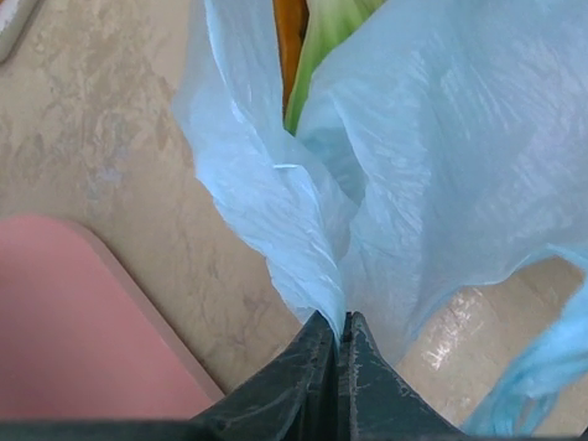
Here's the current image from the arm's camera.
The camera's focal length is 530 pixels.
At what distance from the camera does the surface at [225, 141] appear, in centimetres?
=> Approximately 16.7 cm
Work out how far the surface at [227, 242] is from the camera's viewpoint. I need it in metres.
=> Approximately 0.366 m
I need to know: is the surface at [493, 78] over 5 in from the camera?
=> Yes
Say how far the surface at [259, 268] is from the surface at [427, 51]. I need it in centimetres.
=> Approximately 21.1 cm
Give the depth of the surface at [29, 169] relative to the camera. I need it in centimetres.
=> Approximately 45.4 cm
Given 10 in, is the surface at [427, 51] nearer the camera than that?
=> Yes
